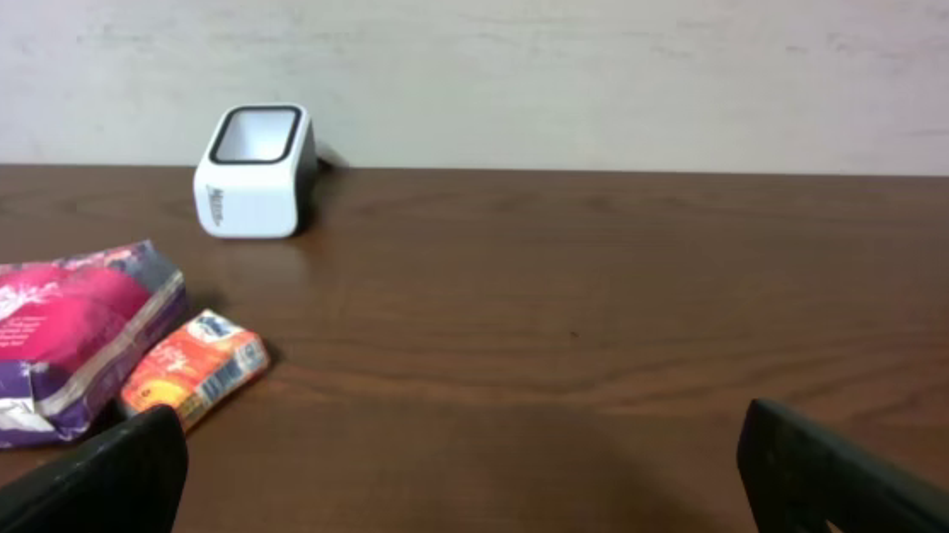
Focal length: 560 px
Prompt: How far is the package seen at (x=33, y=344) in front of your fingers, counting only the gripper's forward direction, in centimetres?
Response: Approx. 15 centimetres.

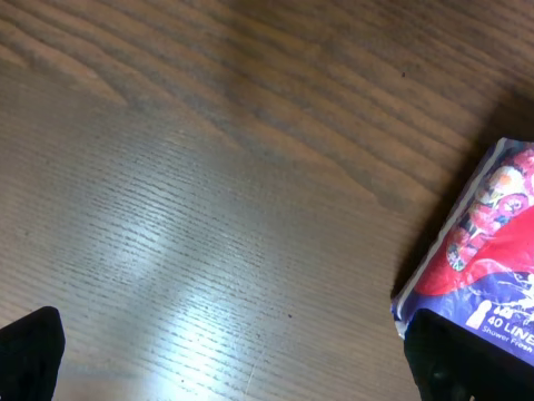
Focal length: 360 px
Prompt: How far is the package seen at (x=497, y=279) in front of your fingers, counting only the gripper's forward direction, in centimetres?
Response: Approx. 7 centimetres.

